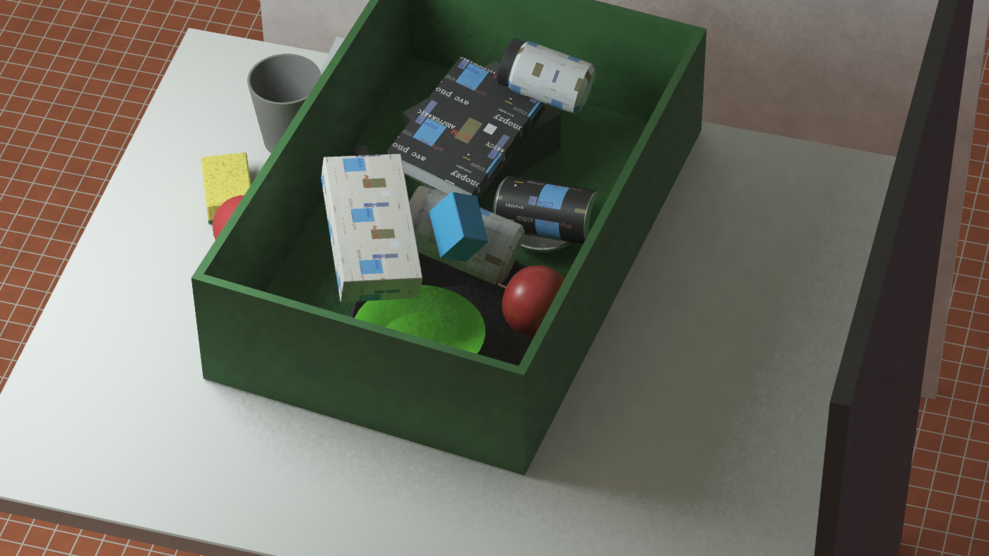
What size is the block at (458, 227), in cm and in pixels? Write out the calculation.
Real span ≈ 7.9 cm
Edges: (450, 193), (467, 260)
Span in pixels = √((467 − 450)² + (260 − 193)²) = 69 px
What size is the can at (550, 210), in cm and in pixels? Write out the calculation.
Real span ≈ 12.5 cm
Edges: (494, 201), (596, 218)
Span in pixels = √((596 − 494)² + (218 − 201)²) = 103 px
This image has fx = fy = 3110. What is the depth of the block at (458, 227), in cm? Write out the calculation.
Depth = focal length × real span ÷ span in pixels = 3110 × 7.9 ÷ 69 = 356.1 cm
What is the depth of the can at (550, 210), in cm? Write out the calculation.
Depth = focal length × real span ÷ span in pixels = 3110 × 12.5 ÷ 103 = 377.4 cm
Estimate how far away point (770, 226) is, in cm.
375.9
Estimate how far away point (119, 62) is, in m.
5.079
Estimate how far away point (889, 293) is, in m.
3.192
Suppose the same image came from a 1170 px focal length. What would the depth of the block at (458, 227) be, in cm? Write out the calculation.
Depth = focal length × real span ÷ span in pixels = 1170 × 7.9 ÷ 69 = 134.0 cm
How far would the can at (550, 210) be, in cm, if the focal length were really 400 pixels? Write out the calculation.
Depth = focal length × real span ÷ span in pixels = 400 × 12.5 ÷ 103 = 48.5 cm
